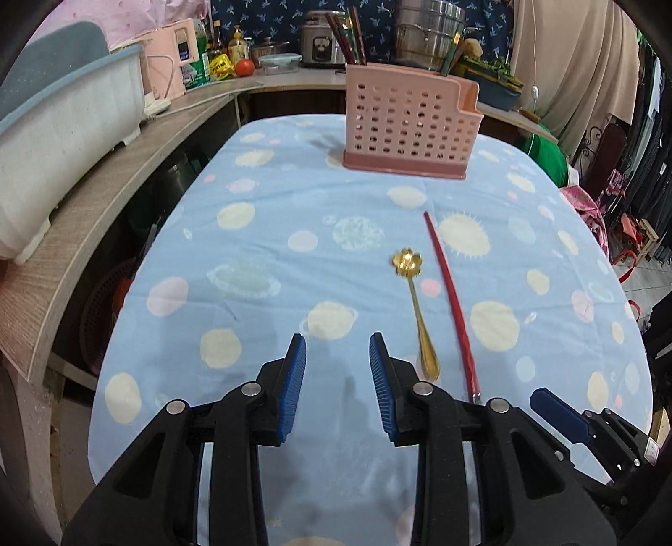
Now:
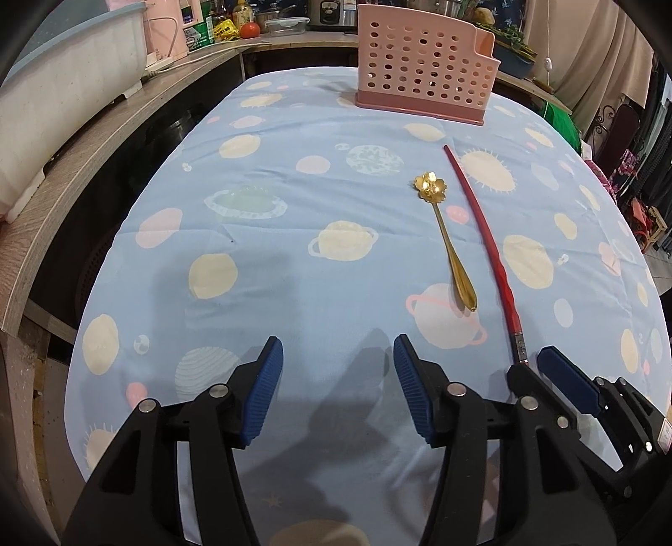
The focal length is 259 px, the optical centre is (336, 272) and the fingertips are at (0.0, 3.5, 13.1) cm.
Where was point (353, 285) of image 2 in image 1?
[336, 360]
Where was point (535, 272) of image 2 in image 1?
[500, 335]
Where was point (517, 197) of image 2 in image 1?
[491, 259]
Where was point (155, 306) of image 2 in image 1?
[172, 370]
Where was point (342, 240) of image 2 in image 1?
[327, 320]
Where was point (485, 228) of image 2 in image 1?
[455, 299]
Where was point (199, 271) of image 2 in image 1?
[208, 343]
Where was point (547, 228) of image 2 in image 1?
[517, 288]
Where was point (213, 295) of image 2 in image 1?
[222, 366]
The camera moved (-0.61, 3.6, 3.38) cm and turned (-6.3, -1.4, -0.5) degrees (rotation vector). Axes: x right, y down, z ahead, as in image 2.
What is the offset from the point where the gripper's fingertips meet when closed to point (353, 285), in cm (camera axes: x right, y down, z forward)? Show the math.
Same point in image 1: (336, 360)
Lens distortion: too large to triangulate
Estimated depth ≈ 15.2 cm
Right of the camera = (x - centre x) * depth / focal length = (353 - 336) * 15.2 / 259 = 1.0 cm
Down from the camera = (y - centre y) * depth / focal length = (285 - 272) * 15.2 / 259 = 0.8 cm
Offset = (right, down, depth) - fingertips = (1.0, 0.8, 15.2) - (0.0, 3.5, 13.1) = (1.0, -2.7, 2.1) cm
Between the fingers? no
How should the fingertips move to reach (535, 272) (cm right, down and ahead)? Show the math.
Same point in image 1: (500, 335)
Lens distortion: too large to triangulate
Estimated depth ≈ 15.7 cm
Right of the camera ≈ 15.4 cm
Down from the camera ≈ 0.0 cm
Offset = (right, down, depth) - fingertips = (15.4, 0.0, 15.7) - (0.0, 3.5, 13.1) = (15.4, -3.5, 2.6) cm
Between the fingers? no
